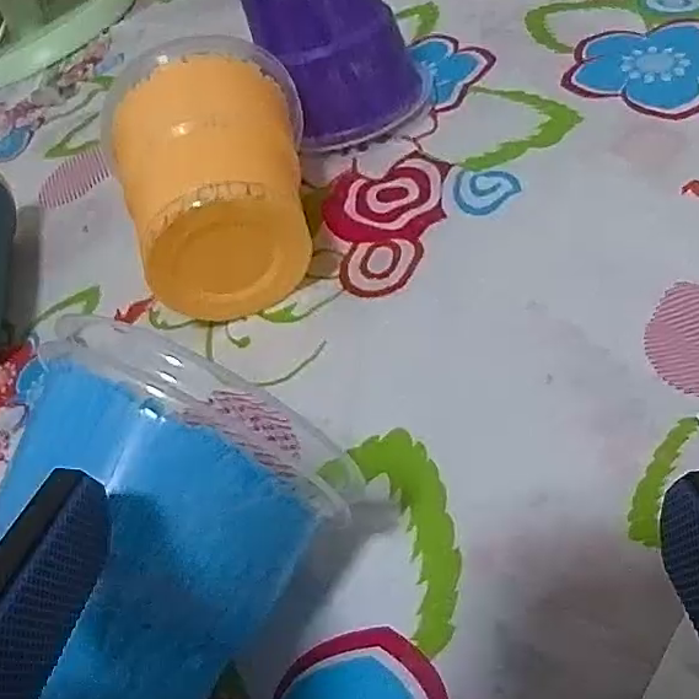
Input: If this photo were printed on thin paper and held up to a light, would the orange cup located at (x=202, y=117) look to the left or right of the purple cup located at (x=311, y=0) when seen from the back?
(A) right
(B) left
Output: (A)
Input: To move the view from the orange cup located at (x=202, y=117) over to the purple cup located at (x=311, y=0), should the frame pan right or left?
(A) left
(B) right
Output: (B)
